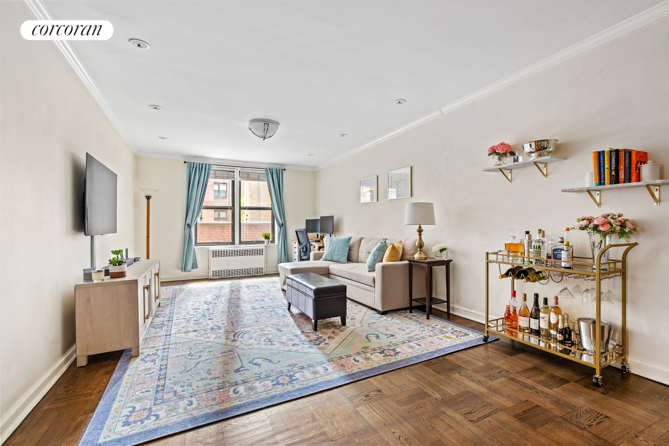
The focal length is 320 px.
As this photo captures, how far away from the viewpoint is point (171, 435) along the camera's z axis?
166 centimetres

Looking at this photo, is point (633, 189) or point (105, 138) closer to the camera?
point (633, 189)

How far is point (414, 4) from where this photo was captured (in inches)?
81.9

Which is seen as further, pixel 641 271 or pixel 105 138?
pixel 105 138

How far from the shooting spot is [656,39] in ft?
7.19

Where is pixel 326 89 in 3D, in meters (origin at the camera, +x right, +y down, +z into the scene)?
(-0.08, -1.41, 3.35)

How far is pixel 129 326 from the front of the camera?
2.60 m

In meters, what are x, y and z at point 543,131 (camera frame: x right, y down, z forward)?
(1.88, -0.82, 2.87)

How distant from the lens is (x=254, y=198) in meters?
7.18

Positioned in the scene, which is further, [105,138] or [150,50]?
[105,138]

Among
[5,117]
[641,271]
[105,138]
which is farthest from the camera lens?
[105,138]

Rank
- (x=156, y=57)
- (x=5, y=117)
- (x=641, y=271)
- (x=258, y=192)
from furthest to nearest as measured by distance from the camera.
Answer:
1. (x=258, y=192)
2. (x=156, y=57)
3. (x=641, y=271)
4. (x=5, y=117)

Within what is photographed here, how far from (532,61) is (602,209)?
1.40 metres

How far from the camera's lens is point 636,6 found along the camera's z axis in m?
2.12

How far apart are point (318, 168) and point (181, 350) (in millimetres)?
5429

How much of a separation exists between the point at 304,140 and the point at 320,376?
12.8 feet

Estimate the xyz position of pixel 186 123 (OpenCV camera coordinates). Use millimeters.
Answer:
(-2040, -1371, 4371)

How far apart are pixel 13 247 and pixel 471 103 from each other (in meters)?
4.06

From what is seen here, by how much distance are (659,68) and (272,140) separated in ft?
14.7

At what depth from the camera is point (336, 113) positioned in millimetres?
4039

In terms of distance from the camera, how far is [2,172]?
5.52 ft

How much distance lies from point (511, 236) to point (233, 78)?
3031 millimetres

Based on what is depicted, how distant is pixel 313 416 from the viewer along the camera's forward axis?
182cm
